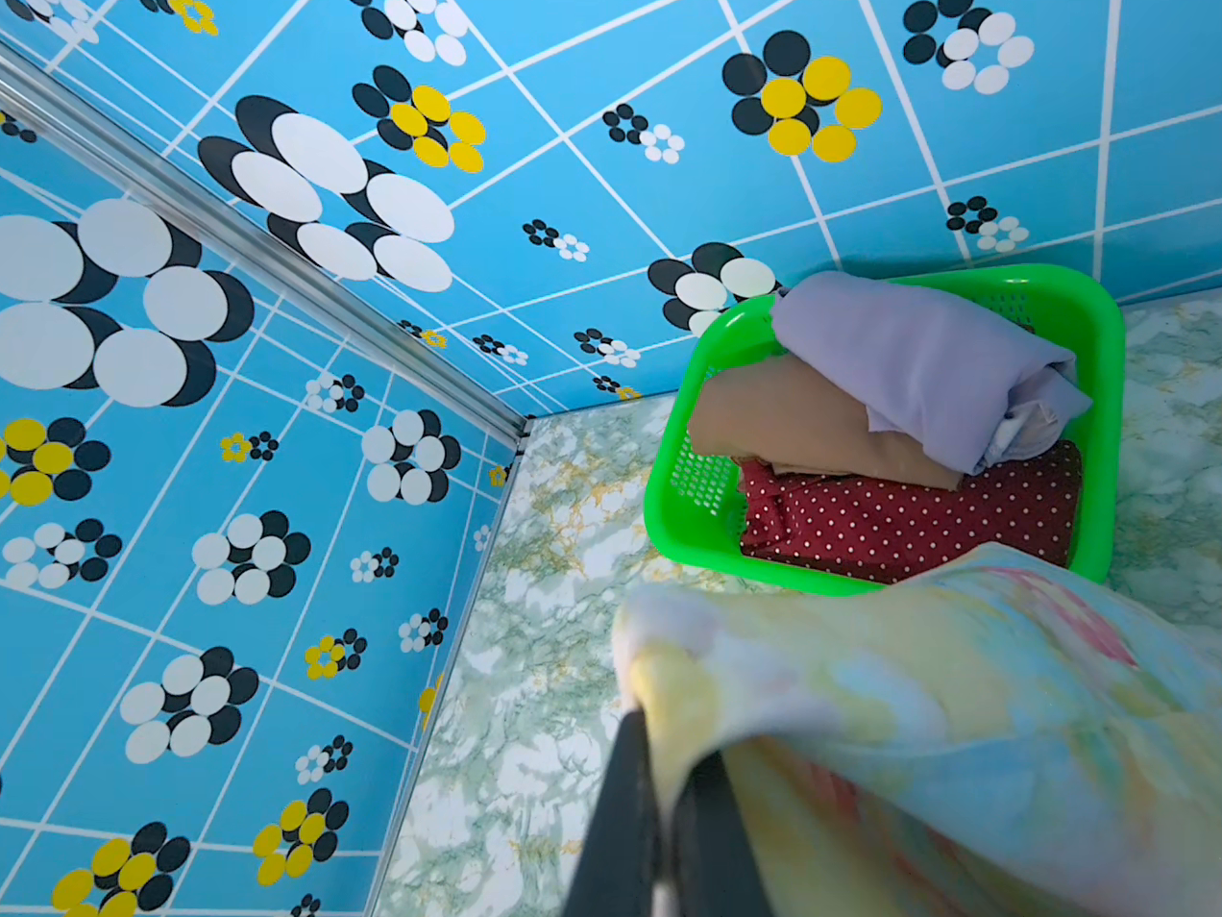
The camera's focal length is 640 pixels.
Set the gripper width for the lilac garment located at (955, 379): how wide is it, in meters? It measures about 0.10 meters.
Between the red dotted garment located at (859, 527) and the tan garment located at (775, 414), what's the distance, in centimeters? ~11 centimeters
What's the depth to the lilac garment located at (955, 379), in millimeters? About 439 millimeters from the camera.
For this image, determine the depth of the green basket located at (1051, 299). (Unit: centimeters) Depth: 49 centimeters.
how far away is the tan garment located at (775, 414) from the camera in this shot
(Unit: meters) It's roughly 0.56 meters from the lens.
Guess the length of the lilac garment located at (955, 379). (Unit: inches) 9 inches.
